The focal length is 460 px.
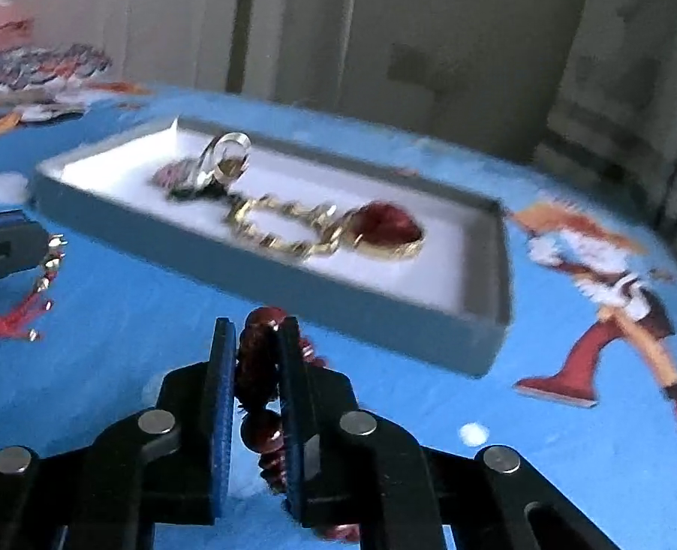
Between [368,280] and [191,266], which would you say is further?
[368,280]

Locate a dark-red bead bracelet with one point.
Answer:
[263,386]

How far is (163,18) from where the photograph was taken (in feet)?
3.269

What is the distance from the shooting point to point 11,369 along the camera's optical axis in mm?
158

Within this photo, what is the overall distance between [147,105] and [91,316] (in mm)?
396

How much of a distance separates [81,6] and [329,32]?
0.742 m

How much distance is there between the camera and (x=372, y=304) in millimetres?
215

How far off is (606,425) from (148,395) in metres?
0.221

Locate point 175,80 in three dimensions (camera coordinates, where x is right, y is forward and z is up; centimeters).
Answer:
(-41.6, 107.8, 50.6)

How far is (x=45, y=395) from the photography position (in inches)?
6.09

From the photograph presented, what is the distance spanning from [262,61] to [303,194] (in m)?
0.791

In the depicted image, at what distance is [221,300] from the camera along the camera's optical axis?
234mm

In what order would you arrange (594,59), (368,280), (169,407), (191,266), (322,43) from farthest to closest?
(322,43), (594,59), (368,280), (191,266), (169,407)

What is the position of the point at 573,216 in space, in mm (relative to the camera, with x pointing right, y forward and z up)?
(264, 465, 56)

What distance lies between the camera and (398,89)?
100.8 cm

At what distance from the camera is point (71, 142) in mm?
376

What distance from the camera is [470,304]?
27.1cm

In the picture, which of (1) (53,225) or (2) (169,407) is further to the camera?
(1) (53,225)
